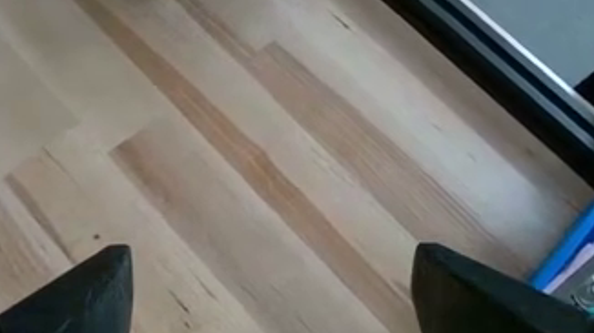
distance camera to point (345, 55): 33.9 cm
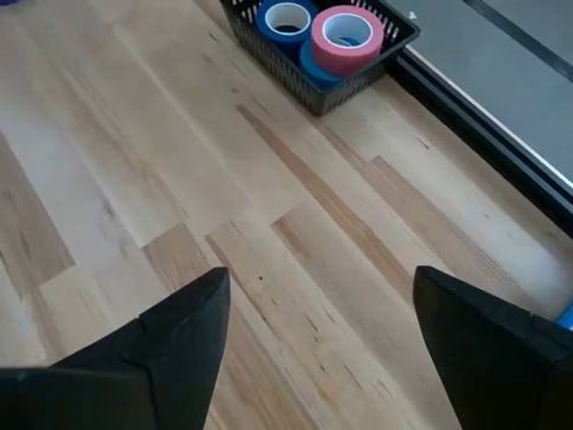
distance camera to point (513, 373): 6.6 cm
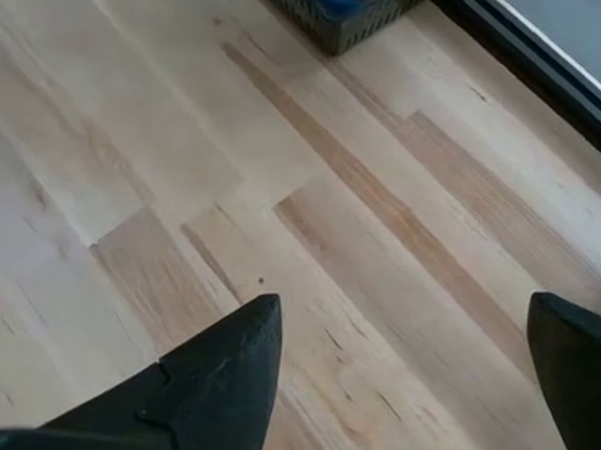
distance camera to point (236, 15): 35.4 cm
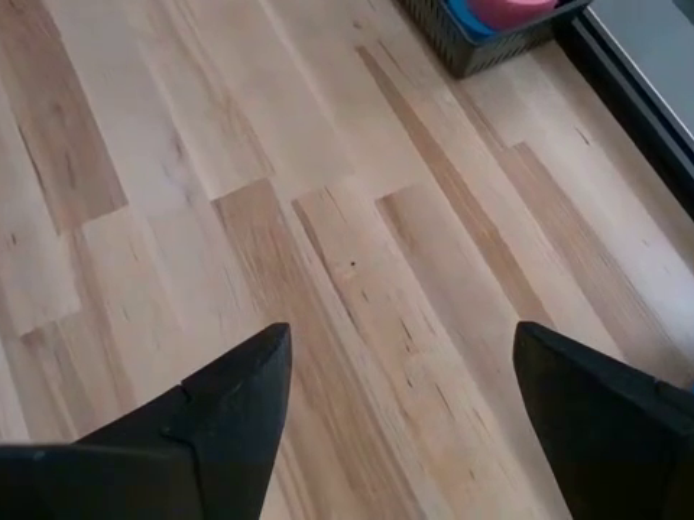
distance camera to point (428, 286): 27.9 cm
